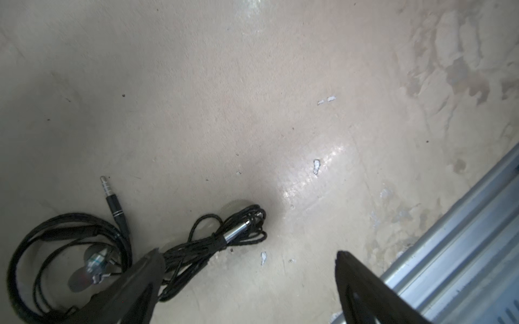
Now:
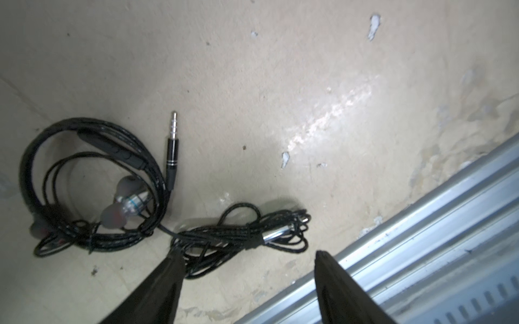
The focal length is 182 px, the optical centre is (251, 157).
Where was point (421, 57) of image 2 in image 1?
[350, 183]
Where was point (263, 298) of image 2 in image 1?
out of view
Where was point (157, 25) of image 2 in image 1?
[173, 171]
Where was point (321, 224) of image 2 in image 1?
[297, 311]
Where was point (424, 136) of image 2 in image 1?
[364, 234]
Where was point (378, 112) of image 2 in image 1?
[328, 219]
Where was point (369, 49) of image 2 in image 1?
[315, 179]
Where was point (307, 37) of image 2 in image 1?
[274, 174]
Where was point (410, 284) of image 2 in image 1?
out of view
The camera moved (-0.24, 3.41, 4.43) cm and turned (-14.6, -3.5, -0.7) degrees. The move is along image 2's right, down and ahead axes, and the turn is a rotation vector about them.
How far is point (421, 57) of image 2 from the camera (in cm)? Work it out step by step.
Same point in image 1: (350, 183)
Lens distortion: small, but non-square pixels can throw off triangulation
Depth by eye ~ 9.7 cm
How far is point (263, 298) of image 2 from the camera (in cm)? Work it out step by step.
Same point in image 1: out of view, so can't triangulate
Depth by eye ~ 13.9 cm
